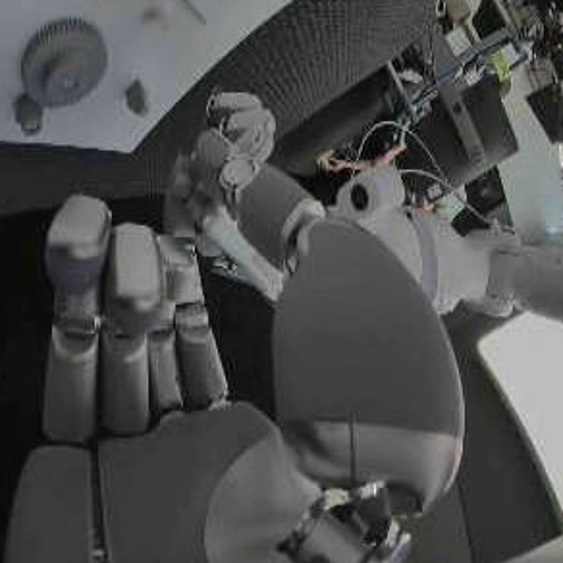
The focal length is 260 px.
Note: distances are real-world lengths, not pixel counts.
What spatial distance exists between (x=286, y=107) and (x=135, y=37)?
36.7cm

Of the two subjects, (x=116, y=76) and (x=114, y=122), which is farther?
(x=114, y=122)

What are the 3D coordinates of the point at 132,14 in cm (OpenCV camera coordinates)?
(-9.3, -14.4, 11.6)

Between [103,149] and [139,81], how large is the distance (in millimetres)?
92

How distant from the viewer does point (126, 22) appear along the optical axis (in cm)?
11.8

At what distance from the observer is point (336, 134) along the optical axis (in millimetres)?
1294

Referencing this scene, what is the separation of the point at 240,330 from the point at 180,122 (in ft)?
3.47

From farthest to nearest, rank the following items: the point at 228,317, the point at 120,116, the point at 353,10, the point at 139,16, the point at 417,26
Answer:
the point at 228,317
the point at 417,26
the point at 353,10
the point at 120,116
the point at 139,16

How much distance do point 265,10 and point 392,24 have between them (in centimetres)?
29.2

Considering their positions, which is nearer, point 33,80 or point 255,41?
point 33,80

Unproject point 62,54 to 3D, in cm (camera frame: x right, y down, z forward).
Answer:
(-12.5, -10.8, 9.2)

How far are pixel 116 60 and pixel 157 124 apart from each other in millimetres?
124

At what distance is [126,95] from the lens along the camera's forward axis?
17.8 centimetres

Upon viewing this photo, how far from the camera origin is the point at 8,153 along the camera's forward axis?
126 millimetres

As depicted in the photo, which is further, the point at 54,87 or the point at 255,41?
the point at 255,41

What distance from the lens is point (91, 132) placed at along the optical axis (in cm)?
18.9

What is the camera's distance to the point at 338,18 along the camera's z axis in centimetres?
26.6

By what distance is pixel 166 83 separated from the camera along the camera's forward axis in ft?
0.68

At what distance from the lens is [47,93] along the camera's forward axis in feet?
0.33

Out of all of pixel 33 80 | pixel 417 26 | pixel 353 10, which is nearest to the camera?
pixel 33 80

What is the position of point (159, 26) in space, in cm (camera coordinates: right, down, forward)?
(-8.5, -15.4, 14.1)

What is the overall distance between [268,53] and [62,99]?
9.33 inches

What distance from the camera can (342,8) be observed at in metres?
0.25
